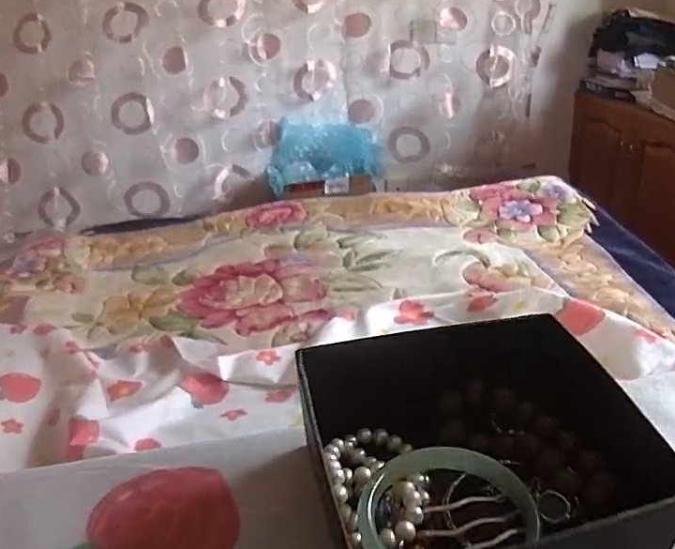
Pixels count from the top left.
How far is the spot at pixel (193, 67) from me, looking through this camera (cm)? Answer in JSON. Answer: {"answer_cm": 182.6}
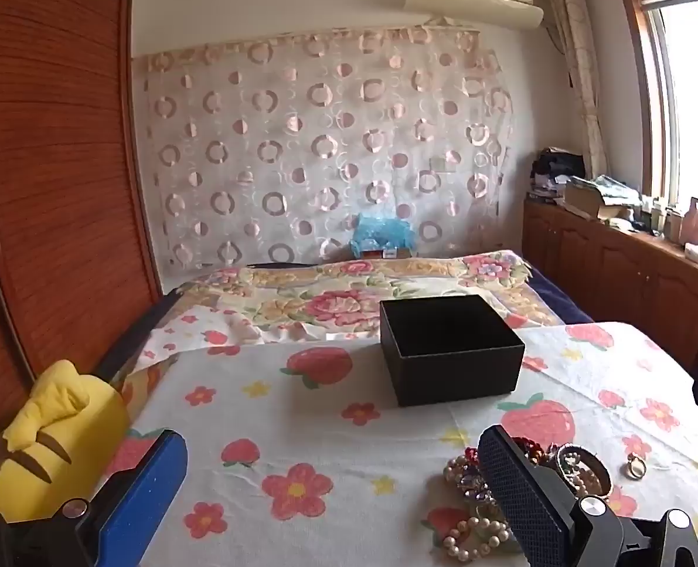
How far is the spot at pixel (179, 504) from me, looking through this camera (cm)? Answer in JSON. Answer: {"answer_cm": 22.1}
